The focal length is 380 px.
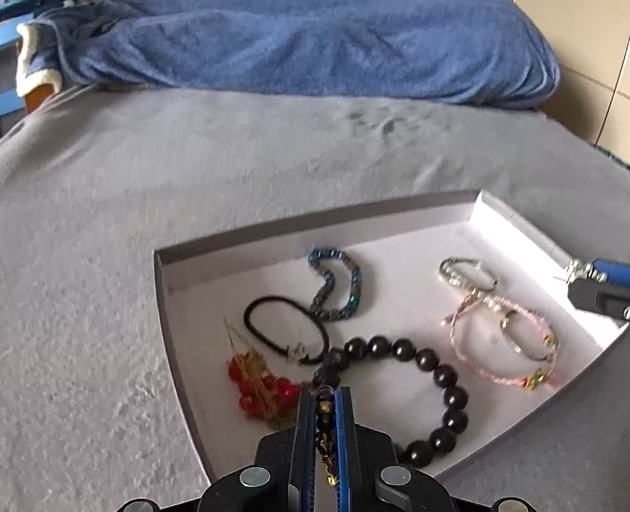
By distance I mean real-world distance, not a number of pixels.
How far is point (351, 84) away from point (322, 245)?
0.661 metres

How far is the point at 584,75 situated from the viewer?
3.914 ft

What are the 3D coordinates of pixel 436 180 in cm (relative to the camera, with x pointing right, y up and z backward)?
(14.5, 9.4, -43.7)

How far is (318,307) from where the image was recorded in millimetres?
241

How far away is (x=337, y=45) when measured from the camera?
2.563 feet

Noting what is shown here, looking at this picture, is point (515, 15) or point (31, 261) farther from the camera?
point (515, 15)

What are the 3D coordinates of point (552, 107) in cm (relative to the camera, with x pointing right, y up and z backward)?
(107.2, 72.8, -140.6)

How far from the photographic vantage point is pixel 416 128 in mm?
601

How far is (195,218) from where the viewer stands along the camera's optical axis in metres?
0.327

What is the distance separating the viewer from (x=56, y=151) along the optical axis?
43.6 cm

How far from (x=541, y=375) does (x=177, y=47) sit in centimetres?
88.2

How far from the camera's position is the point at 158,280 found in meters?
0.214

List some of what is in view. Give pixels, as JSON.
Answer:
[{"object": "black hair tie", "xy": [284, 329]}, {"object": "large dark bead bracelet", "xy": [426, 390]}, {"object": "blue beaded bracelet", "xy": [337, 286]}]

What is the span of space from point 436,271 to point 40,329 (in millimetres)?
296

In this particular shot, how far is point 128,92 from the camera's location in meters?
0.713

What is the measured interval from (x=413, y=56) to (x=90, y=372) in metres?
0.930

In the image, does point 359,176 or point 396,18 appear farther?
point 396,18
